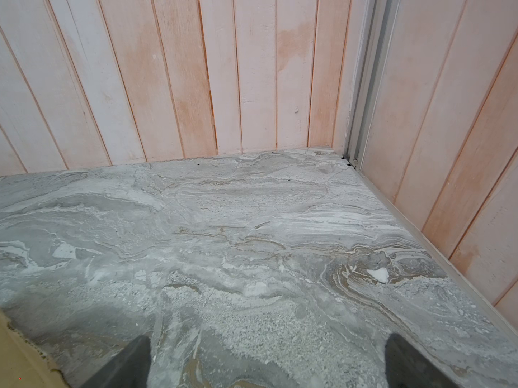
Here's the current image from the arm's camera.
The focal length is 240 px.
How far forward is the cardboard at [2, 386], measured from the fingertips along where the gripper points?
1.7 inches

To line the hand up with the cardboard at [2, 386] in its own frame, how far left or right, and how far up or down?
Left: 7.6 inches / down: 4.0 inches

